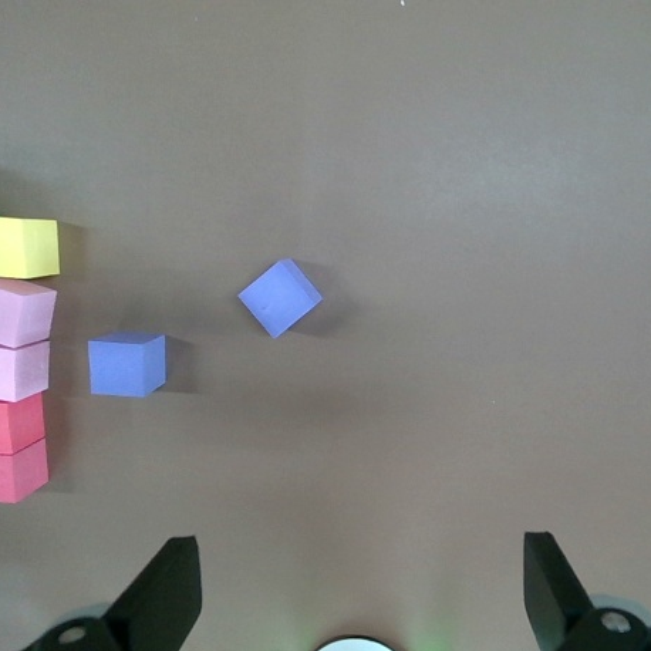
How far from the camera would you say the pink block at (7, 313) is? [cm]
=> Depth: 59 cm.
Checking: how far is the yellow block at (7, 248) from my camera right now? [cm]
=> Looks like 57 cm.
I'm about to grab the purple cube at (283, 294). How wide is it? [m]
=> About 0.07 m, judging by the image.
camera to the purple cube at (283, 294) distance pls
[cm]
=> It's roughly 58 cm from the lens.
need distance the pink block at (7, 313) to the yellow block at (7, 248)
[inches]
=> Looks like 3 in.
